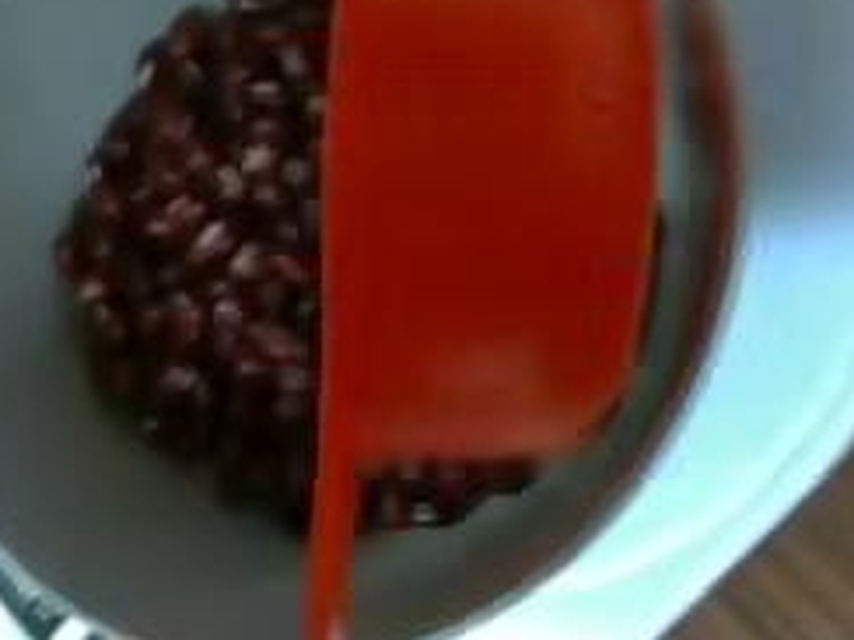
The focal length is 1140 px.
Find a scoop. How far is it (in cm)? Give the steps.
Pixel: (488, 134)
Edges: (326, 289), (641, 305)
Apparent size = √((641 − 326)² + (305 − 289)²) = 315 px
Real size ≈ 2.7 cm
Distance = focal length × real size / apparent size = 1140 × 2.7 / 315 = 9.8 cm
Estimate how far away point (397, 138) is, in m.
0.096
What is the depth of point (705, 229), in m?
0.124
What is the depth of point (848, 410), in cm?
16.7
